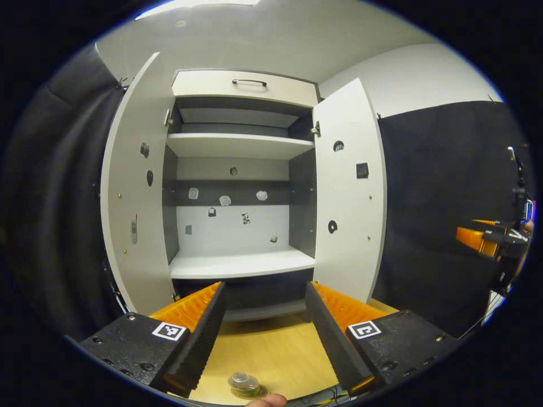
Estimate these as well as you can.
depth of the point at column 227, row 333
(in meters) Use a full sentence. From where the picture was taken, the point at column 227, row 333 is about 0.484m away.
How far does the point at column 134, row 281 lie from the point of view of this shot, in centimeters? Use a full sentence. Along the camera's viewing axis, the point at column 134, row 281 is 20.2cm out.
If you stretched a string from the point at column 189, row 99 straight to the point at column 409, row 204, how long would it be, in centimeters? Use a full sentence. The Euclidean distance from the point at column 189, row 99 to the point at column 409, row 204 measures 117.2cm.
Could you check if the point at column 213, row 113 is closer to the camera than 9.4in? no
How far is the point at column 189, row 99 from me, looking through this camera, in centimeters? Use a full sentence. The point at column 189, row 99 is at a depth of 43.2cm.
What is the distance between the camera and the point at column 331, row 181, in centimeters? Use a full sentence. The estimated depth of the point at column 331, row 181 from the camera is 47.3cm.
